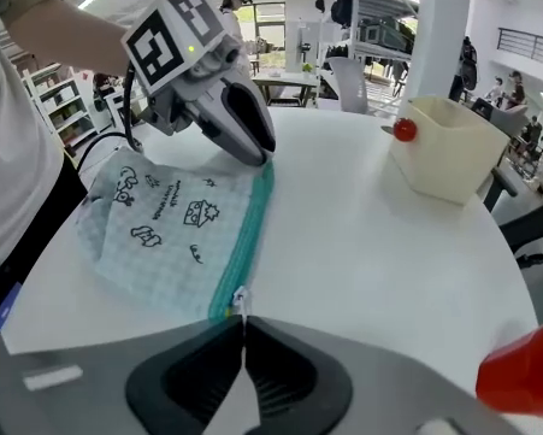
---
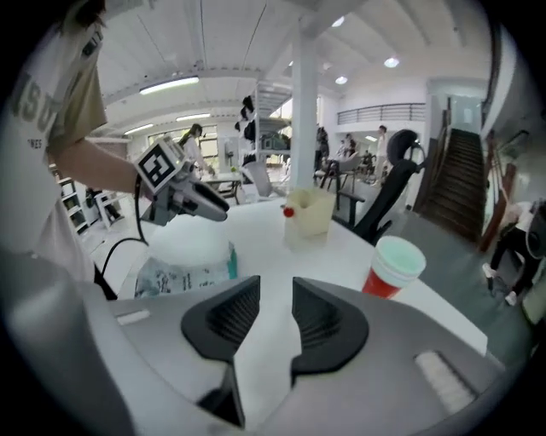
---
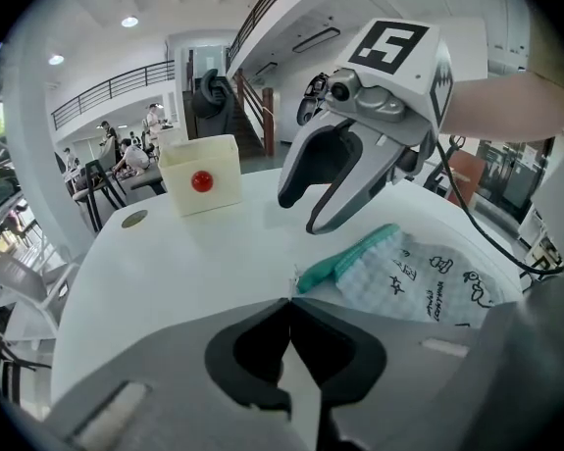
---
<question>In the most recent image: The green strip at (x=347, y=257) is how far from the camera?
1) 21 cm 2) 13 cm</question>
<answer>2</answer>
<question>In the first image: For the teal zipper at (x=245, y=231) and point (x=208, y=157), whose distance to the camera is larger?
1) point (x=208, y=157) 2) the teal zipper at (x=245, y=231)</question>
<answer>1</answer>
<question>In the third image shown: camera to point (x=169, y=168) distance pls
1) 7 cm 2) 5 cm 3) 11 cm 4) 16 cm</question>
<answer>4</answer>
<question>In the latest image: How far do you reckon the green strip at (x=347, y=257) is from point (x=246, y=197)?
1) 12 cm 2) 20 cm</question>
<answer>2</answer>
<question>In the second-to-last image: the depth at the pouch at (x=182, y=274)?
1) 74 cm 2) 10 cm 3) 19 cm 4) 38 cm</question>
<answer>3</answer>
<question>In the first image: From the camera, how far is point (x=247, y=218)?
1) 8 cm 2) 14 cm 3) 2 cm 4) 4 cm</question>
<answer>2</answer>
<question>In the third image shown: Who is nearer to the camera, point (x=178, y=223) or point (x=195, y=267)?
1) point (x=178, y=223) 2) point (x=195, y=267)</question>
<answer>2</answer>
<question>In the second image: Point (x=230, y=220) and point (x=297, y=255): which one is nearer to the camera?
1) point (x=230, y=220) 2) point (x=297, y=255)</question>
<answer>2</answer>
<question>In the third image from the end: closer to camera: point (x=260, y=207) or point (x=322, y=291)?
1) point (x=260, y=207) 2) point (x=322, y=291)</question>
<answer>2</answer>
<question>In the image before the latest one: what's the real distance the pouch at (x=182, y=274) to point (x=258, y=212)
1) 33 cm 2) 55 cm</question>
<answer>1</answer>
